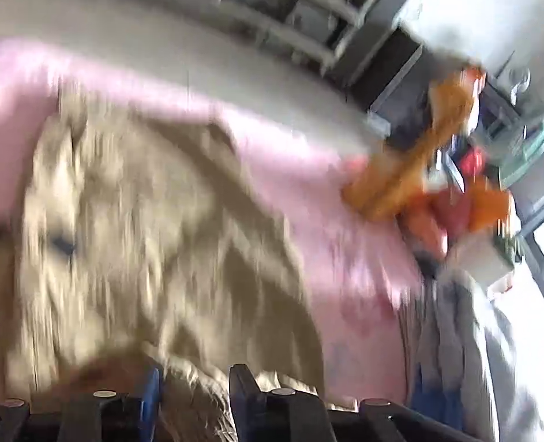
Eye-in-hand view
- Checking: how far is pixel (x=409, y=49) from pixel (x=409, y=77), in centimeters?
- 16.7 cm
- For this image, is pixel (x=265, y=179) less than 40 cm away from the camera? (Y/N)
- N
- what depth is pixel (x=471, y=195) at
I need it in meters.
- 0.703 m
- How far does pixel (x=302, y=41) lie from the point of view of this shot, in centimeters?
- 225.3 cm
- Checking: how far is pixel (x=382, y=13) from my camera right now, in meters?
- 2.243 m
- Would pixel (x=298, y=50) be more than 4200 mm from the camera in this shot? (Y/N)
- N
